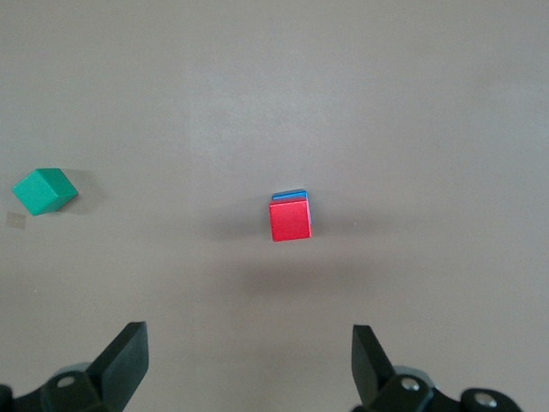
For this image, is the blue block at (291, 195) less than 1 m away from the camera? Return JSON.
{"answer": true}

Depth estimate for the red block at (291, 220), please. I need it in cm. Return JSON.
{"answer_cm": 44.3}

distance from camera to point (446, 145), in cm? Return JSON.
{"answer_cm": 52.0}

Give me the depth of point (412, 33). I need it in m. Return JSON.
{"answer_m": 0.499}

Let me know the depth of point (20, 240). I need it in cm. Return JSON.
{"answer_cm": 54.8}

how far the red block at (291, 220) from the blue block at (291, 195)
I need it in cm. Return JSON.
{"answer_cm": 5.6}

